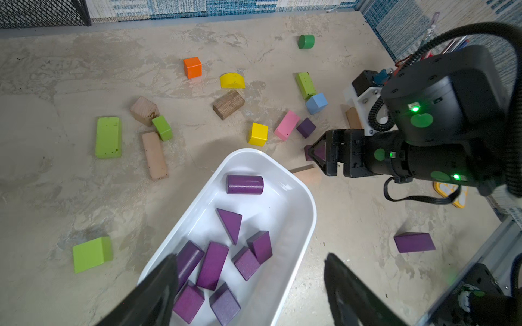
Depth-wise, along the approach, the white storage bin @ [308, 203] lies in front of the fingers by 16.0 centimetres.
With respect to the fingers, the white storage bin @ [308, 203] is located on the right.
